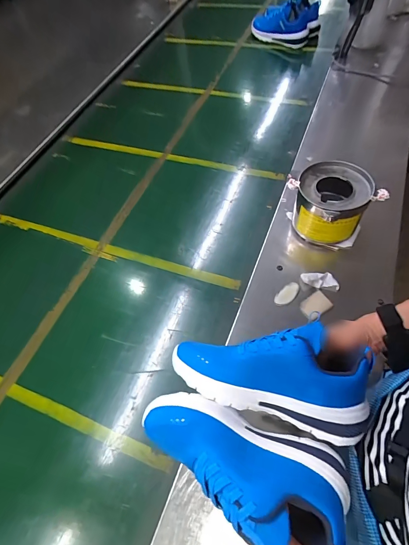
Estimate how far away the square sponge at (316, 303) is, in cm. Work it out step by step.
Edges: (303, 315), (326, 297)
Actual size ≈ 5.7 cm
Size in the image = sqrt((326 - 303)^2 + (315 - 297)^2) = 29 px
Focal length ≈ 300 px
Depth = focal length * actual size / size in the image = 300 * 5.7 / 29 = 59.0 cm
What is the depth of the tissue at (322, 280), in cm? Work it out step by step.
Edges: (300, 277), (338, 283)
Actual size ≈ 8.0 cm
Size in the image = sqrt((338 - 300)^2 + (283 - 277)^2) = 38 px
Depth = focal length * actual size / size in the image = 300 * 8.0 / 38 = 63.2 cm
